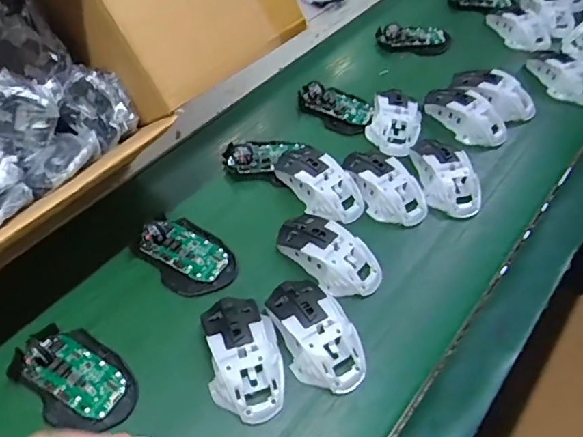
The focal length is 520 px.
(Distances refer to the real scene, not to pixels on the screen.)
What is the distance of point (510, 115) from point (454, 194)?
7.66 inches

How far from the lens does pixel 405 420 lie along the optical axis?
17.94 inches

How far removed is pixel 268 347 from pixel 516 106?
1.554 ft

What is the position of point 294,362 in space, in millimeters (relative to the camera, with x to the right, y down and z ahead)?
(2, 131, 473)

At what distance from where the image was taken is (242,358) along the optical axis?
44.8cm

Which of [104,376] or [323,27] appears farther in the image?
[323,27]

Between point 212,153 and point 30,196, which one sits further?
point 212,153

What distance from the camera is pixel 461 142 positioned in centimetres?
66.5

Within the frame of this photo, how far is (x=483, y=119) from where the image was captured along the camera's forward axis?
0.652 metres

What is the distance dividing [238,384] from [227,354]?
2.6cm

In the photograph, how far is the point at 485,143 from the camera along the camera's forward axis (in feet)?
2.169

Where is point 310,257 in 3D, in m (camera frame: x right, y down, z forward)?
(0.019, 0.040, 0.526)

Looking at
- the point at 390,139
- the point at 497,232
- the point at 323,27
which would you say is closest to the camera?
the point at 497,232

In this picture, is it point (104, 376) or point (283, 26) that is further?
point (283, 26)

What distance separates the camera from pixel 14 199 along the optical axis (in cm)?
43.8

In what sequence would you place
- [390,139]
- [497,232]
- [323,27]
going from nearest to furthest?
1. [497,232]
2. [390,139]
3. [323,27]

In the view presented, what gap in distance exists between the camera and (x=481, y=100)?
26.85 inches

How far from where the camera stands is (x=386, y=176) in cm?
58.5

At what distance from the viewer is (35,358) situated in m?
0.452

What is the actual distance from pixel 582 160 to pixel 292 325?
1.431 feet

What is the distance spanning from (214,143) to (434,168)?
0.904 feet

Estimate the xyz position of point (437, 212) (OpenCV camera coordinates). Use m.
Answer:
(0.165, -0.007, 0.593)

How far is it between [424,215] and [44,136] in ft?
1.317
